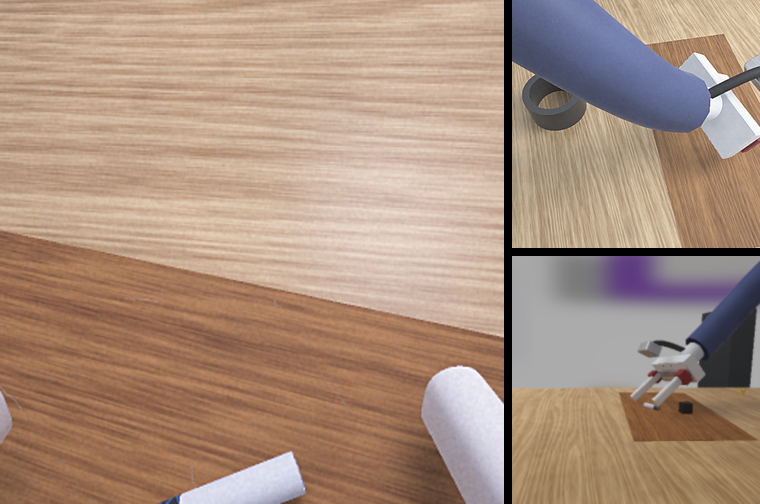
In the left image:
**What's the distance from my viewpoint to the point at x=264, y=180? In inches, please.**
Estimated at 6.2 in.

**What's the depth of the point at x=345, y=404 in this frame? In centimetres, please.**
11.1 cm or so.

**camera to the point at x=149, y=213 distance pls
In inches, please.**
6.1 in or so.

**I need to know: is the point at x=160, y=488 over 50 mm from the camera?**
Yep

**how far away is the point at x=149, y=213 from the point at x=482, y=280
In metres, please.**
Roughly 0.118 m in a straight line.

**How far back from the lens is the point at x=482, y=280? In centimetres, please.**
Around 12.5 cm.

